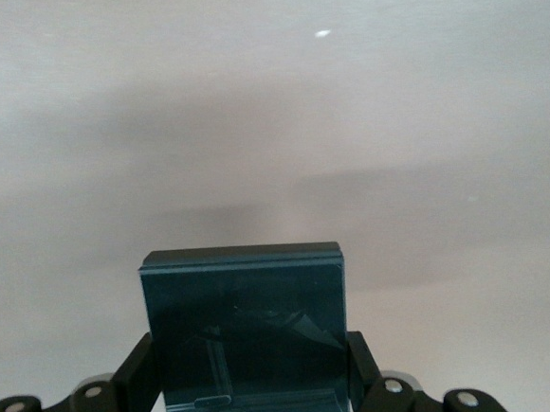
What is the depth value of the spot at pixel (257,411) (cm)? 13.5 centimeters
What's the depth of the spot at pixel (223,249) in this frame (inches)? 5.2 inches
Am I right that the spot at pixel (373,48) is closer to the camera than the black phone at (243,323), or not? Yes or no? No
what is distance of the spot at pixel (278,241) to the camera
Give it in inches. 9.4 inches
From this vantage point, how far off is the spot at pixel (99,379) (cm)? 11.5 centimeters
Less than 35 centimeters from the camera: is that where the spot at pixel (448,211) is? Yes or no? Yes
